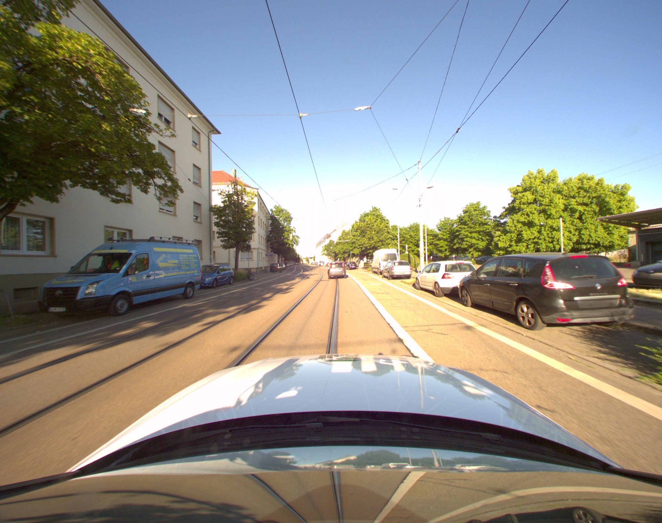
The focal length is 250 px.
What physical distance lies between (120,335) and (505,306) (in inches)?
358

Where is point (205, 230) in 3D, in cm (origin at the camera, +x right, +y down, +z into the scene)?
(-1188, -264, 2268)

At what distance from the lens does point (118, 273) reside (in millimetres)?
8236

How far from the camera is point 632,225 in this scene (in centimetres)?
2532

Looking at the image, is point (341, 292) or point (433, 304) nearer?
point (433, 304)

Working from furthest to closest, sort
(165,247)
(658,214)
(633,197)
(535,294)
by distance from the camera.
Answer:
1. (633,197)
2. (658,214)
3. (165,247)
4. (535,294)

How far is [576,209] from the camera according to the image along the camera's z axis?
3208 cm

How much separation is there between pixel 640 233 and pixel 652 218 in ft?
5.55

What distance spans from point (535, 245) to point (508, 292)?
37599 mm

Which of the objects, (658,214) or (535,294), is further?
(658,214)

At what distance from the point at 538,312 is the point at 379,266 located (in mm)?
19485

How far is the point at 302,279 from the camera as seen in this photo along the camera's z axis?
73.7 feet

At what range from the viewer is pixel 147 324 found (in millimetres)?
6657

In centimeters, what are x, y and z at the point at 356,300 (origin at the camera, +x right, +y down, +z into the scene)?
(82, 155, 962)

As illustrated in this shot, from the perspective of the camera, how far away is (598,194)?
32.1 meters

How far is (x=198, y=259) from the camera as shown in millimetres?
12836

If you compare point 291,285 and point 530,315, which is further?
point 291,285

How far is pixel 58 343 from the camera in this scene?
5.21 metres

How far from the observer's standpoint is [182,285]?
11370 mm

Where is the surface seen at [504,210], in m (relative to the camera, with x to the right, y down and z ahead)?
(30.20, -8.72, 44.23)

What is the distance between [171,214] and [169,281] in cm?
1024

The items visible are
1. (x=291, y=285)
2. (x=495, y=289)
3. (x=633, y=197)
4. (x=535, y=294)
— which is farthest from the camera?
(x=633, y=197)

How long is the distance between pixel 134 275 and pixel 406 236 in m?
67.0
